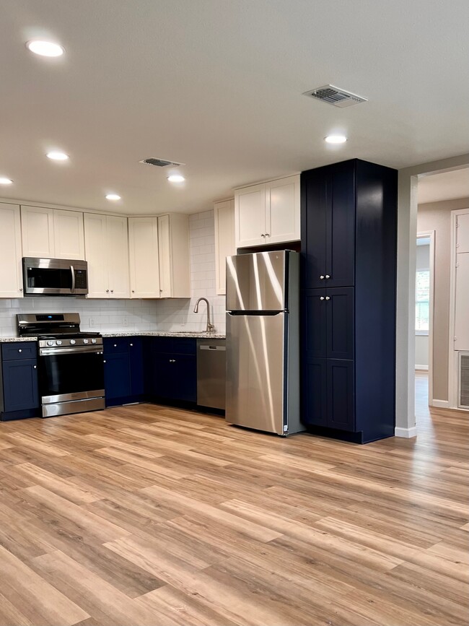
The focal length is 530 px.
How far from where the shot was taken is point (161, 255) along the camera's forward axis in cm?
677

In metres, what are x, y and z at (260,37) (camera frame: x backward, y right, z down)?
(-2.38, 0.11, -1.24)

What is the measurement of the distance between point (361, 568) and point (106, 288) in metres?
5.05

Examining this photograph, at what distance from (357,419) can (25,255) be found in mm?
4008

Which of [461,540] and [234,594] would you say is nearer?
[234,594]

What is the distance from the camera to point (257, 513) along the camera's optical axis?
2.93m

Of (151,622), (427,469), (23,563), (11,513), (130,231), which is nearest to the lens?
(151,622)

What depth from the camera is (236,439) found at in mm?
4648

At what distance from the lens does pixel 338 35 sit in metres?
2.37

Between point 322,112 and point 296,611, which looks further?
point 322,112

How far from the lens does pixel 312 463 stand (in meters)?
3.87

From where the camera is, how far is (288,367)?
471cm

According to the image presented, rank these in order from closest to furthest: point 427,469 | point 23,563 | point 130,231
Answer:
point 23,563 < point 427,469 < point 130,231

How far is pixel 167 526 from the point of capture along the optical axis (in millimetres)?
2773

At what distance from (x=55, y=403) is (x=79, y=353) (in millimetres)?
607

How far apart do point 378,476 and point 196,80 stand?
2.69m

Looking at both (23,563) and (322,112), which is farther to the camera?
(322,112)

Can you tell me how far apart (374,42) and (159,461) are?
307 centimetres

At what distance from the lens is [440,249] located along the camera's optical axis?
6.07 m

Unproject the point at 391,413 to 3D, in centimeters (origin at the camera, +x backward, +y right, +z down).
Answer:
(-474, 140, 89)

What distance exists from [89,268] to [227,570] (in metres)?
4.83

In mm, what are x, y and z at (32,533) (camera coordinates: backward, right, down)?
(-2723, -1037, 1128)

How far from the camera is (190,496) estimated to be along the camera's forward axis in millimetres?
3221
